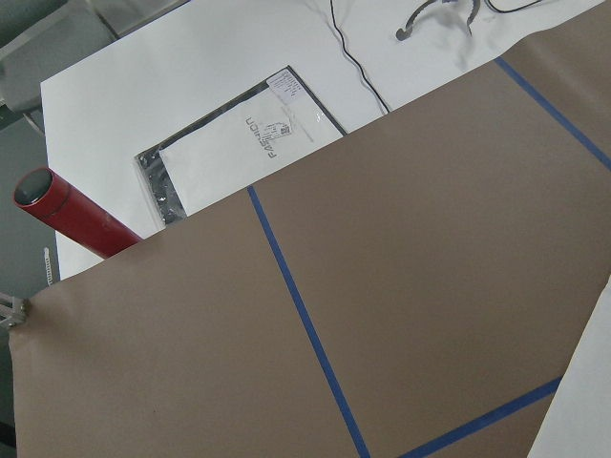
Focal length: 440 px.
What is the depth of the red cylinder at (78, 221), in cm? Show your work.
Real span ≈ 16.1 cm
Edges: (22, 179), (118, 251)
Apparent span = √((118 - 22)² + (251 - 179)²) = 120 px
Distance from the camera = focal length · real span / apparent span = 440 · 16.1 / 120 = 59.0 cm
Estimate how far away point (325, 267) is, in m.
0.554
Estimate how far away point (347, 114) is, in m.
0.797
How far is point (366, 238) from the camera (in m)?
0.559
